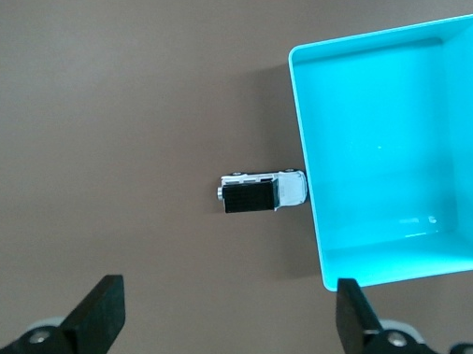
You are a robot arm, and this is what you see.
<question>The toy at (260, 191) sideways from the fingers: how far? Round it.</question>
<answer>2 cm right</answer>
<question>how far ahead of the gripper tips is the toy at (260, 191) along its axis
Round it.</question>
<answer>roughly 34 cm</answer>
